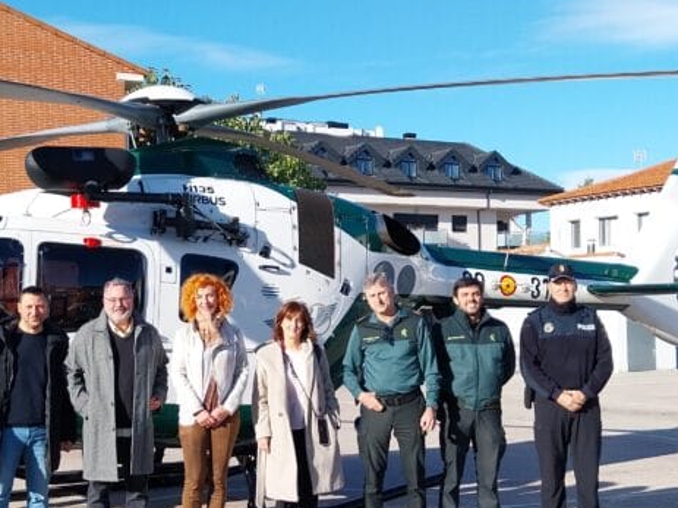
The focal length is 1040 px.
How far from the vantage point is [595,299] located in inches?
414

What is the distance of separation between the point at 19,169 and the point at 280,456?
1696 cm

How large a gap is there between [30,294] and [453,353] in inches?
106

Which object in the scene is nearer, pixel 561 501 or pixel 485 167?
pixel 561 501

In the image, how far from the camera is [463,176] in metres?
63.9

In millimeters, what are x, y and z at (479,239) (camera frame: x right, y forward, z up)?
(8114, 62185, 838)

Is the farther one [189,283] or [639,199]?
[639,199]

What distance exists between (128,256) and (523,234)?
61.6 meters

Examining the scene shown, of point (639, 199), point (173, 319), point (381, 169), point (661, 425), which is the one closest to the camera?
point (173, 319)

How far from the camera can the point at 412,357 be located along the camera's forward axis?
656 cm

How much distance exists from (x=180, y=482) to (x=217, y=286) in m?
3.04

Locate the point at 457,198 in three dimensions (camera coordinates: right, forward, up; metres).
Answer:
(6.78, 61.61, 3.21)

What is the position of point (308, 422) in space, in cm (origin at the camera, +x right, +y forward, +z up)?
(-19, 638, -103)

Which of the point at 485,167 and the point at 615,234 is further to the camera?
the point at 485,167

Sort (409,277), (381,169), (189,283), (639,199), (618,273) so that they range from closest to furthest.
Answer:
(189,283) → (409,277) → (618,273) → (639,199) → (381,169)

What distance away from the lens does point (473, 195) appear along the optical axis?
62443 mm

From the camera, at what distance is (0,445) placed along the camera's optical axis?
5.97 m

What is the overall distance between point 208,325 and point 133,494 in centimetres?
111

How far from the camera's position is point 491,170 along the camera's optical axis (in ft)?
213

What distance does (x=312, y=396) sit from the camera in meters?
6.41

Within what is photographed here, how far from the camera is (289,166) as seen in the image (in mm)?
28717

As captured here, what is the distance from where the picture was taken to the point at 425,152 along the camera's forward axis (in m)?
64.2

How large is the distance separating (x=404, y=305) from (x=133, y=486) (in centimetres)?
263
